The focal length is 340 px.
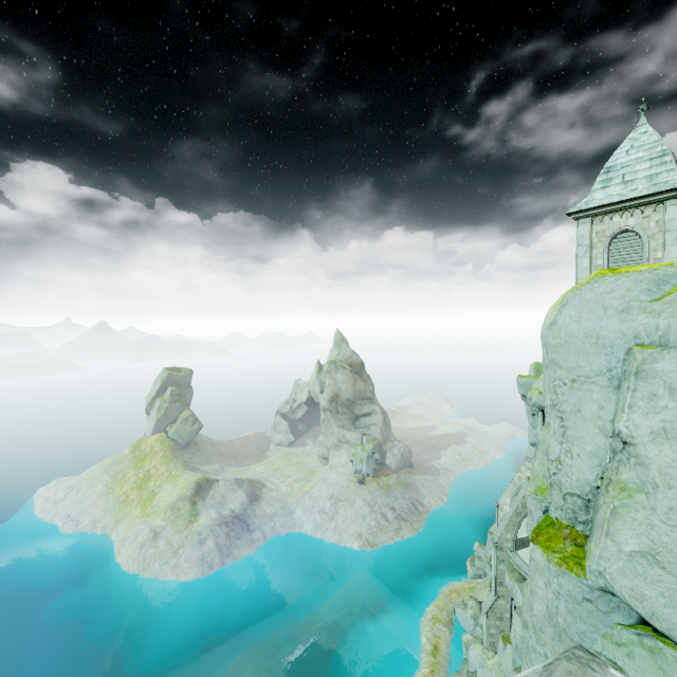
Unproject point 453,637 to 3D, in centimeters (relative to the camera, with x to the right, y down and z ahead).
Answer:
(1300, 3385, 3834)

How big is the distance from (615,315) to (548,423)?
2.08m

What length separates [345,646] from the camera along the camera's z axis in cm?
4066

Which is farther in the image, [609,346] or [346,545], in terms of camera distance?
[346,545]

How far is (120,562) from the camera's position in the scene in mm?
51469

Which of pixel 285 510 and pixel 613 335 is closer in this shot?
pixel 613 335

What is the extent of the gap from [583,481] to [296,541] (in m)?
61.9

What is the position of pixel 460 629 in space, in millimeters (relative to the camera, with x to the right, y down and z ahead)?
(14280, 34061, 39562)

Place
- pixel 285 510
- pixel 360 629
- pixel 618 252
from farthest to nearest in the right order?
pixel 285 510 → pixel 360 629 → pixel 618 252

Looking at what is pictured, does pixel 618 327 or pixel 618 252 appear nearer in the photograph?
pixel 618 327

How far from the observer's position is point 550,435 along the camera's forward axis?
5.79 m

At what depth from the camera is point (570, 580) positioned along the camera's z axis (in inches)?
187

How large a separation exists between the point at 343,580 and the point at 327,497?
13.3 meters

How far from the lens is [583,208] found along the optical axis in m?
20.9

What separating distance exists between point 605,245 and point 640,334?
814 inches

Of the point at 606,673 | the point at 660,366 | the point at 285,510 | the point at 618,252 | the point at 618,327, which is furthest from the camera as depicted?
the point at 285,510

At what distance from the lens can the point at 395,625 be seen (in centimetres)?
4078

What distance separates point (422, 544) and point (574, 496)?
60.2m

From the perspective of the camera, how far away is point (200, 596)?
46344mm

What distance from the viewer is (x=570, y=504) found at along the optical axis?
5.38 metres

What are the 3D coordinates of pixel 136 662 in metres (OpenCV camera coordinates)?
(-23.81, 38.31, 40.00)

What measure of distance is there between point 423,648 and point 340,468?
32.1 meters

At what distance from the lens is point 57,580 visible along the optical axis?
5309 cm
